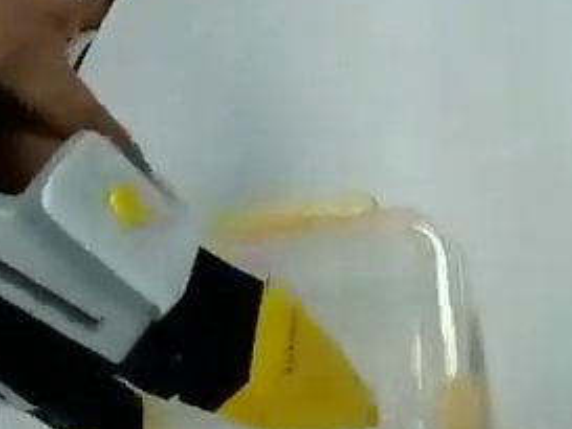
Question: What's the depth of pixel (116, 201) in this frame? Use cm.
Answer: 7.1 cm

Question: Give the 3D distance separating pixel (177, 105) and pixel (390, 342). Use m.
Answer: 0.247 m

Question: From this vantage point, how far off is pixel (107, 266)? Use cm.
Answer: 6.7 cm

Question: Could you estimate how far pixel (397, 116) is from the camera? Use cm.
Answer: 24.4 cm

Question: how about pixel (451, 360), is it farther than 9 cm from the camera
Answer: yes

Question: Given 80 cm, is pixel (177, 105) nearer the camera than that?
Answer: yes

